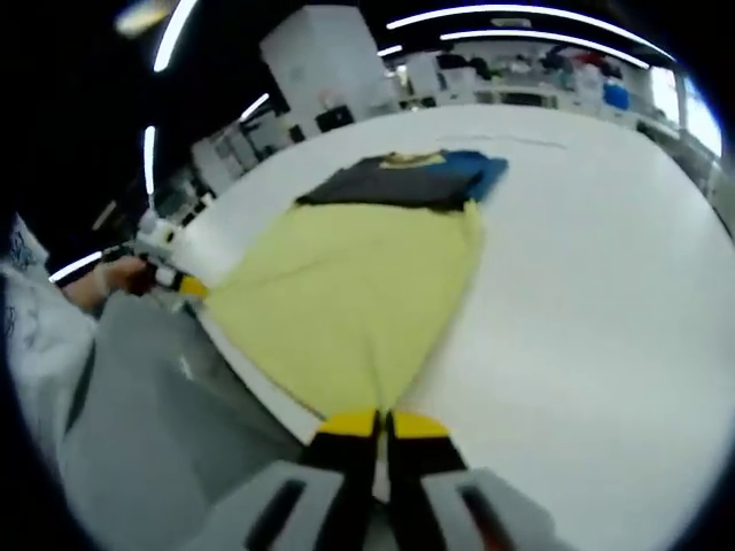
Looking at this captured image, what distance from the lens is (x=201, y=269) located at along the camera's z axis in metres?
0.440

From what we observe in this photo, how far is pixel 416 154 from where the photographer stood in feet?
1.367

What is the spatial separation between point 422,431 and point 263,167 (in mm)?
1595

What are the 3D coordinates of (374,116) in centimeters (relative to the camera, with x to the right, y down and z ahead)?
(-3.8, -222.9, 241.4)

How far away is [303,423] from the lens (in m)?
0.149

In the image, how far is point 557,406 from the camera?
0.101m

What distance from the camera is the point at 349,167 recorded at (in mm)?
472

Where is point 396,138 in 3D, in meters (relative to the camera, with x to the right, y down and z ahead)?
(0.052, -0.437, 0.570)

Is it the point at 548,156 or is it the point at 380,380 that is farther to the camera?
the point at 548,156

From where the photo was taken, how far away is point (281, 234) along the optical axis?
35.6 centimetres

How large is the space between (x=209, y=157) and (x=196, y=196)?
3.204 feet

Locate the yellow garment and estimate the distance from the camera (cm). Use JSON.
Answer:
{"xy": [355, 288], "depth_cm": 21.2}

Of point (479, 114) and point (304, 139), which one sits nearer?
point (479, 114)

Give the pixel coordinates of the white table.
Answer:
(597, 264)

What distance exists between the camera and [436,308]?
170 millimetres

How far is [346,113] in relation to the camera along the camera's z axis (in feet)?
7.151

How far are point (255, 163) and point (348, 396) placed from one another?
6.324m

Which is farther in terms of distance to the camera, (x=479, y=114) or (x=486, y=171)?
(x=479, y=114)

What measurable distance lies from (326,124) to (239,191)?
1979mm
